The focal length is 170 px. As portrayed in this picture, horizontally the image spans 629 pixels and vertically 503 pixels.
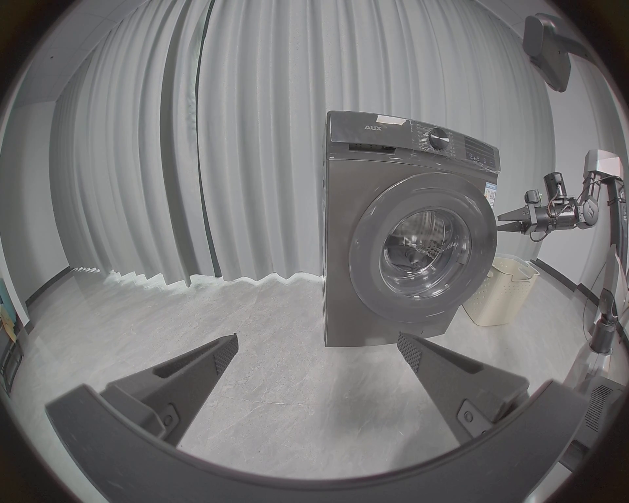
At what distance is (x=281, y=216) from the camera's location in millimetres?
983

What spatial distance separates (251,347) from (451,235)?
0.915 m

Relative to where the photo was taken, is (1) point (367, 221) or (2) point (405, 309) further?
(2) point (405, 309)

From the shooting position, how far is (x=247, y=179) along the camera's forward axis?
900 millimetres

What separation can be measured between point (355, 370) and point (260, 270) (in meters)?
0.854

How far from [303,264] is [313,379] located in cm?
72.5

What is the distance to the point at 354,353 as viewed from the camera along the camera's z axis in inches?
25.46

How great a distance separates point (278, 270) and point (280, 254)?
0.132m

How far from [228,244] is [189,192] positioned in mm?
425

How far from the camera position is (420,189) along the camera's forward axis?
0.405 meters

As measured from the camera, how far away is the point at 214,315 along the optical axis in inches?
33.56

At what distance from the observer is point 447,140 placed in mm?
323

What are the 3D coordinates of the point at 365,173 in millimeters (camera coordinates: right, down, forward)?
(130, -193, 390)

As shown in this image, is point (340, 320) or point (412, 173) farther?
point (340, 320)

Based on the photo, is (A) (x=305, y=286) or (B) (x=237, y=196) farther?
(A) (x=305, y=286)

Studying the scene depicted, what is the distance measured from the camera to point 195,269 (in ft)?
3.641

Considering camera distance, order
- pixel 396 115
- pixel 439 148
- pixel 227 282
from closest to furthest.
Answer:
pixel 439 148 → pixel 396 115 → pixel 227 282

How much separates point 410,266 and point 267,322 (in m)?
0.725

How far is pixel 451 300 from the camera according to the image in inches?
22.06

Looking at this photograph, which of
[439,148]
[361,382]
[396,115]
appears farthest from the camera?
[396,115]

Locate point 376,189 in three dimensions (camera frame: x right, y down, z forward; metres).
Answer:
(0.162, -0.158, 0.406)

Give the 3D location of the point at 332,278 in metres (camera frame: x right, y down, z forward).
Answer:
(0.060, 0.086, 0.519)

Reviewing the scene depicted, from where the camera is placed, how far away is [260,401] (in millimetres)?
459
